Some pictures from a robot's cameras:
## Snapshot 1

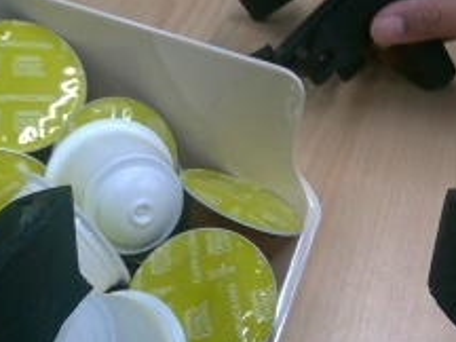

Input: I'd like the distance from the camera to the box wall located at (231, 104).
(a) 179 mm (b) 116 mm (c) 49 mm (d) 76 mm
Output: (a) 179 mm
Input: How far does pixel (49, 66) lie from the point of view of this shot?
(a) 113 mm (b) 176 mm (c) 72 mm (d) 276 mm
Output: (b) 176 mm
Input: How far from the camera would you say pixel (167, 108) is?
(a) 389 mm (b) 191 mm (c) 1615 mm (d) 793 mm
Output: (b) 191 mm
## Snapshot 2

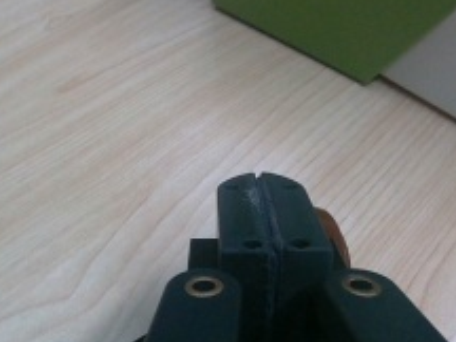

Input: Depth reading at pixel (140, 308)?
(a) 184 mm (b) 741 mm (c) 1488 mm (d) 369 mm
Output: (a) 184 mm
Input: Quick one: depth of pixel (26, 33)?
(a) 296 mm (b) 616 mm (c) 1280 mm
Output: (a) 296 mm
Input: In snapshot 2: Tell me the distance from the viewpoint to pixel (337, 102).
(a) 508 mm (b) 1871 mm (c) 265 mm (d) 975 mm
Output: (c) 265 mm
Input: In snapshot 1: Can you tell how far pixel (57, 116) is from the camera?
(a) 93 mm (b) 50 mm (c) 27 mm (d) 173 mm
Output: (d) 173 mm
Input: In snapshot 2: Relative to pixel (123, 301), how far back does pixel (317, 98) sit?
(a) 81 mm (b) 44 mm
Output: (a) 81 mm
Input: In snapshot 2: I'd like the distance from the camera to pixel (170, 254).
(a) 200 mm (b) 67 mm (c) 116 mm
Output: (a) 200 mm
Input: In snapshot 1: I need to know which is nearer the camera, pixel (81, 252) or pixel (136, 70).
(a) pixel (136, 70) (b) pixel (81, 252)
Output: (b) pixel (81, 252)
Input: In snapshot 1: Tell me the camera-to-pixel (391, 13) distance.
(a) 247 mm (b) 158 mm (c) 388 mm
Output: (a) 247 mm
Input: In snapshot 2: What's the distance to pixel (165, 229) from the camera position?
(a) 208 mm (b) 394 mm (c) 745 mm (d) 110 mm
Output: (a) 208 mm
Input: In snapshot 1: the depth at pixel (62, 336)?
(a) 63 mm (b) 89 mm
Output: (b) 89 mm
